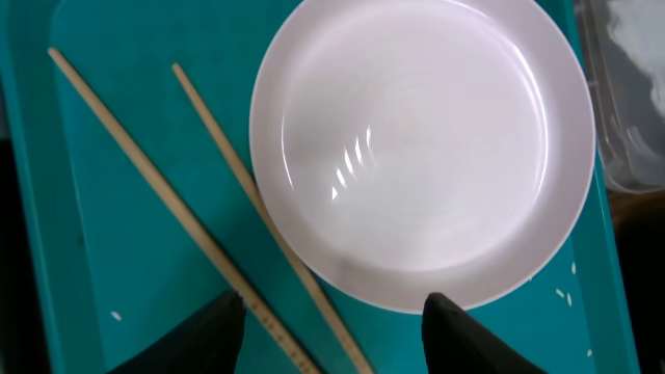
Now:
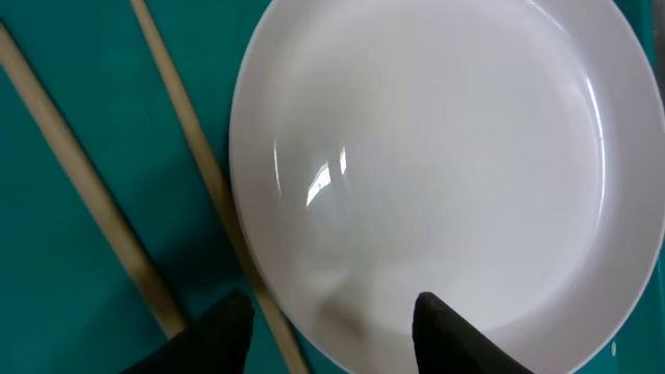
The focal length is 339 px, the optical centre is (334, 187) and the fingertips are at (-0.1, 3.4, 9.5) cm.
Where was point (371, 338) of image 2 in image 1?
[376, 275]
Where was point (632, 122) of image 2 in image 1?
[560, 89]
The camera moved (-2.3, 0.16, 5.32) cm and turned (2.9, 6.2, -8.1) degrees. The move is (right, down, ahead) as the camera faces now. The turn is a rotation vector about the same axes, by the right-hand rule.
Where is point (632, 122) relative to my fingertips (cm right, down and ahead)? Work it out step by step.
Match in image 1: (560, 89)
Lens distortion: small
With the camera's turn undone = (560, 89) rotated by (-2.9, -6.2, 8.1) degrees = (518, 141)
Parallax in x = 518 − 632 = -114 px
Pixels from centre = 518 − 334 = 184 px
Depth = (focal length × move right − pixels from centre × move ahead) / parallax = (339 × (-2.3) − 184 × 5.32) / (-114) = (-779.7 − 978.88) / (-114) = -1758.58 / (-114) = 15.4 cm
Right of the camera ≈ 13.8 cm
Down from the camera ≈ -3.0 cm
Offset = (right, down, depth) − fingertips = (13.8, -3.0, 15.4) − (-0.1, 3.4, 9.5) = (13.9, -6.4, 5.9) cm
Between the fingers? no
